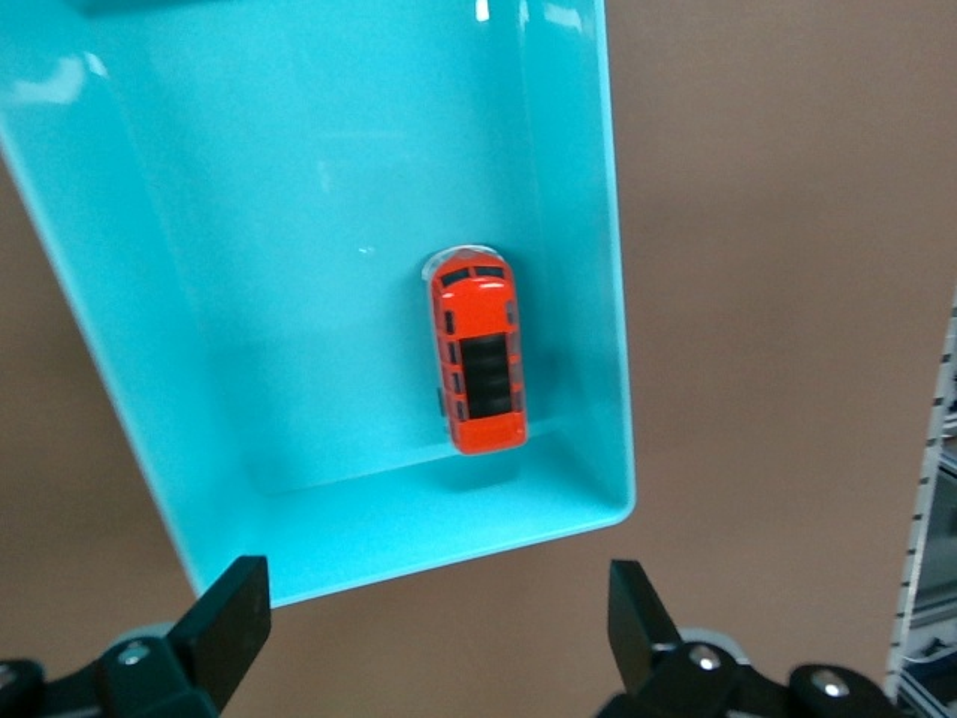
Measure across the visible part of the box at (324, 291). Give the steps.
Real size ~ 24.4 cm
Opposite edges: (72, 308), (621, 273)
Size in pixels = sqrt((621 - 72)**2 + (308 - 273)**2) = 550 px
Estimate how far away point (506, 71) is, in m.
0.331
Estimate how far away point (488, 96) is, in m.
0.334
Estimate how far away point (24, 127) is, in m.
0.224
